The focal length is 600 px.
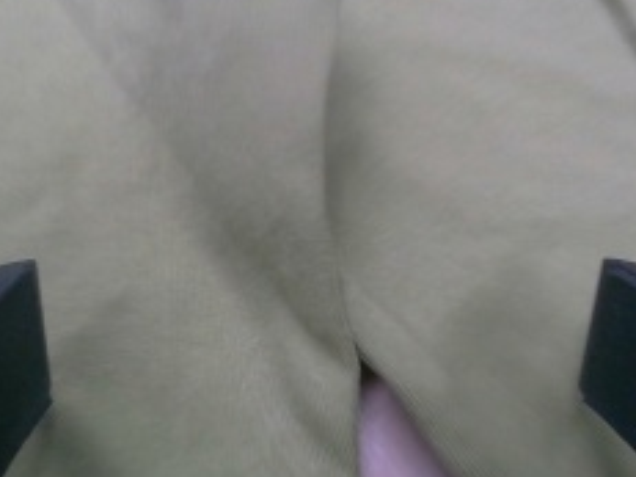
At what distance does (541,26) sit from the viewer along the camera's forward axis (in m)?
0.150

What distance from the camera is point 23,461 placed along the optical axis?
0.308ft

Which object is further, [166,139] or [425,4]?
[425,4]

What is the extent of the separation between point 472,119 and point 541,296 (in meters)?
0.042

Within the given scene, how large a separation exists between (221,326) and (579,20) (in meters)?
0.114

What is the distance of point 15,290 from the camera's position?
2.91 inches

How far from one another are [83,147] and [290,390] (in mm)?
68

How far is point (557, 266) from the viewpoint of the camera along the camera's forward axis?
0.401 ft

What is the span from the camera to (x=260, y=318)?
0.364 ft

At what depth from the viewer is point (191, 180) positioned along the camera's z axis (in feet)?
0.403

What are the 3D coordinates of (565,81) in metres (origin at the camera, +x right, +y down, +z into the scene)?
(0.056, -0.036, 0.143)

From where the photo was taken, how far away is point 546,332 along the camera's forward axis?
0.379 ft

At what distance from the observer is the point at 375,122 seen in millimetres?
134

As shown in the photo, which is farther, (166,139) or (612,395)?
(166,139)

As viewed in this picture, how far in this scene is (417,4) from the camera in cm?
15.1

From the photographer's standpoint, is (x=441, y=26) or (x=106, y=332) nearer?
(x=106, y=332)

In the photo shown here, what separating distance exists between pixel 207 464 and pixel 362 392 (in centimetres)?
2.9

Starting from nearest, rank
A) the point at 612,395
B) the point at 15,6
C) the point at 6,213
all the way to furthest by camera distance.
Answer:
the point at 612,395 < the point at 6,213 < the point at 15,6

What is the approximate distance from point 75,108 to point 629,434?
119 millimetres

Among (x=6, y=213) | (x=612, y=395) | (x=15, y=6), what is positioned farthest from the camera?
(x=15, y=6)

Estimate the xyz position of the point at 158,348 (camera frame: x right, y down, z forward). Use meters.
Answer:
(-0.029, 0.020, 0.106)

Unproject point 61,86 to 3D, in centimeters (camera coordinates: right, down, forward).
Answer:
(-5.9, -3.5, 13.2)
